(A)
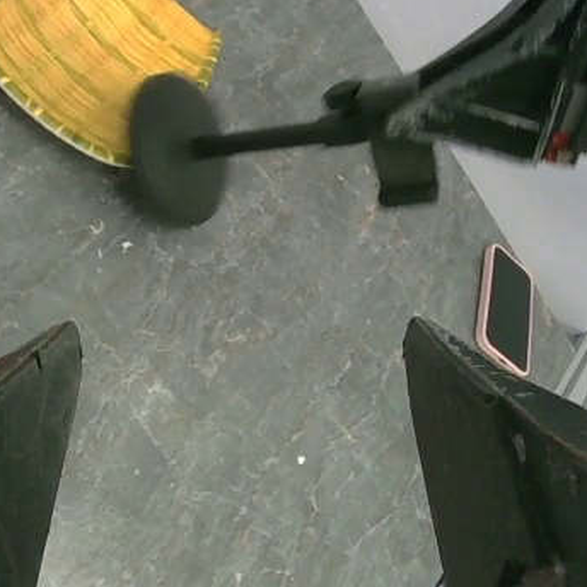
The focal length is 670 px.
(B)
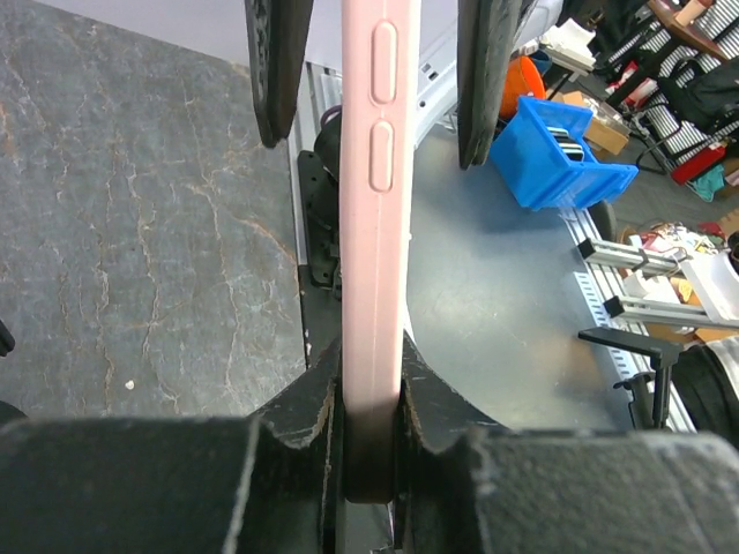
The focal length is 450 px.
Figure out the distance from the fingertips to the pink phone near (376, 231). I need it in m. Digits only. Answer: 0.073
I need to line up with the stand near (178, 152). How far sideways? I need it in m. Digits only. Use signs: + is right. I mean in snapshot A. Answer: -0.048
